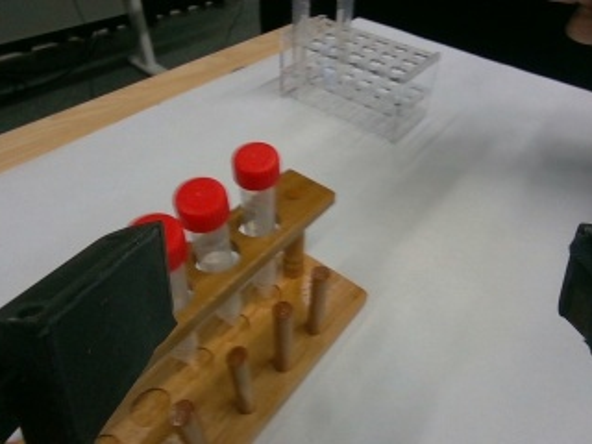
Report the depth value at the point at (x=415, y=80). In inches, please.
It's 15.3 in away.
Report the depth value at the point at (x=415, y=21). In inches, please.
It's 38.0 in away.
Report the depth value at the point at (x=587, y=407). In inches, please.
It's 8.8 in away.
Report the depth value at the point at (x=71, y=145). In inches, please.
It's 15.9 in away.
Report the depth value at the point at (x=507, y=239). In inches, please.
It's 12.6 in away.
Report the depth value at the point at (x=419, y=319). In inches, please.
It's 10.6 in away.
